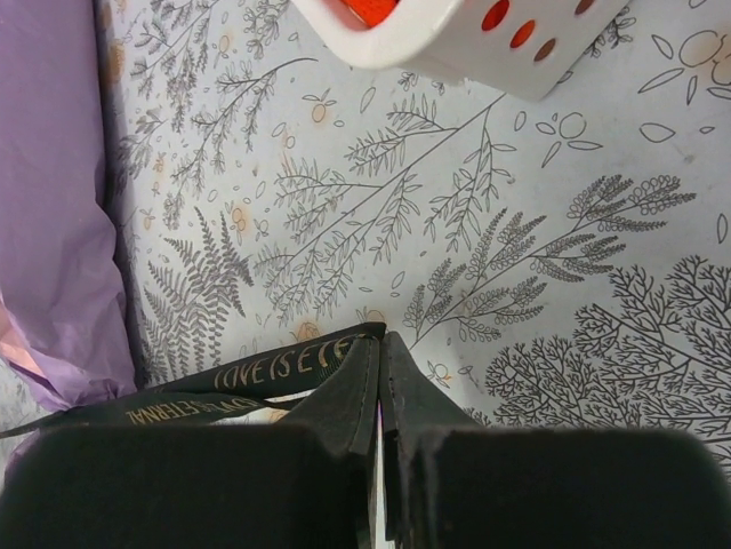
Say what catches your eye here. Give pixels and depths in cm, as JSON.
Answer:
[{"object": "paper", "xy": [22, 195], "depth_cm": 32.3}]

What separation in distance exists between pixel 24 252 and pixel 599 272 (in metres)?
0.339

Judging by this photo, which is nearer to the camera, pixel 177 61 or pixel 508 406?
pixel 508 406

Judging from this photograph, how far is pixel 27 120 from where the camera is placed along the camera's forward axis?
1.073ft

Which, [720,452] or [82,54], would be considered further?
[82,54]

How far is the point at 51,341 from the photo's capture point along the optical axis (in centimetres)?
32.9

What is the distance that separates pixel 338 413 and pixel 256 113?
210 millimetres

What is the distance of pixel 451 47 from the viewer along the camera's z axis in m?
0.096

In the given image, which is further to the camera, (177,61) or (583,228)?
(177,61)

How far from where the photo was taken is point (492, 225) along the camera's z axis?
0.560 ft

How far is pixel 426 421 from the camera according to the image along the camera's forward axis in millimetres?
79

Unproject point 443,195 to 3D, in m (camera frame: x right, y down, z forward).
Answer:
(0.029, -0.030, 0.184)

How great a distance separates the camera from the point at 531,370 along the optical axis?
0.163 metres

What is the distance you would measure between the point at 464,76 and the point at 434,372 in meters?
0.112

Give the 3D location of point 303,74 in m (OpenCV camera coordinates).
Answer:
(-0.029, -0.093, 0.232)

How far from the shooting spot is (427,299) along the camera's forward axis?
191 millimetres

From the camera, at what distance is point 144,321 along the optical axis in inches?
13.96
